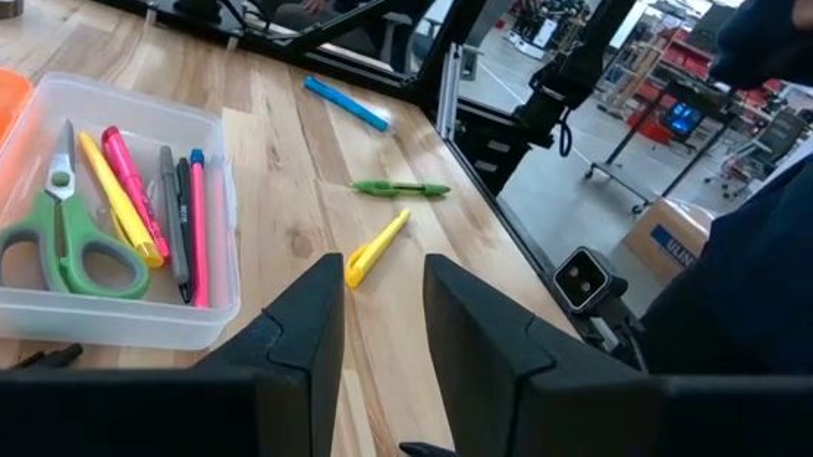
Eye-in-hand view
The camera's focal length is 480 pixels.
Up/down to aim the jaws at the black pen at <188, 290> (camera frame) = down
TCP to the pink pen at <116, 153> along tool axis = 23.2 centimeters
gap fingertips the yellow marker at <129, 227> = 22.8 centimeters
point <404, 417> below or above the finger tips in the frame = below
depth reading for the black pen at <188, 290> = 27.5 centimeters
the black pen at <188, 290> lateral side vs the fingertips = left
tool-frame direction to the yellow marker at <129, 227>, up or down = down
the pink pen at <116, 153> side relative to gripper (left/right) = left
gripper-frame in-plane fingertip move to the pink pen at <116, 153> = 17.6 centimeters to the left / 3.1 centimeters down
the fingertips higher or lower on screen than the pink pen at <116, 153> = lower
